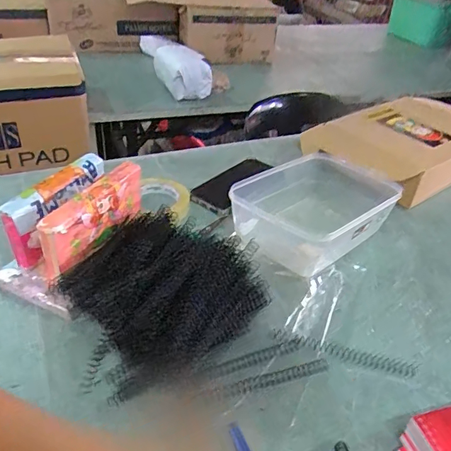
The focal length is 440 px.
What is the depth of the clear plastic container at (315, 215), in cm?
63.0
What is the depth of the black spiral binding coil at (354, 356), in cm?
47.7
